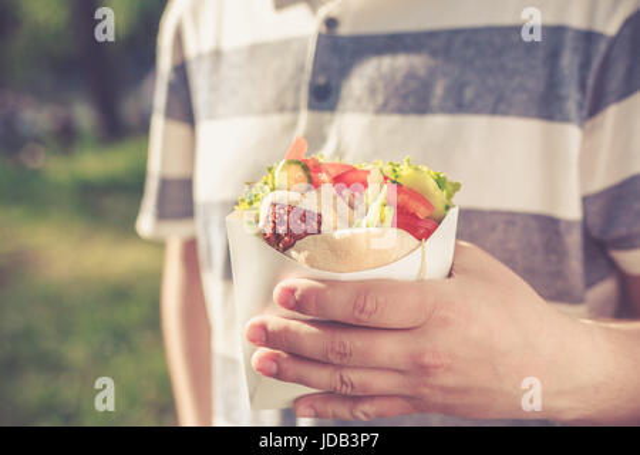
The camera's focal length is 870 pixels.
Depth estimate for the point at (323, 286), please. 16.6 inches
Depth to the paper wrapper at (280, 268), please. 17.5 inches
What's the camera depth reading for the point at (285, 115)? 21.5 inches
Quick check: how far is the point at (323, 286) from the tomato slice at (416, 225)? 2.3 inches
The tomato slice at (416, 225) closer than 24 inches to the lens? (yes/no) yes
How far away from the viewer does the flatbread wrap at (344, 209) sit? 17.3 inches
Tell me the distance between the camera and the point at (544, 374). 18.2 inches
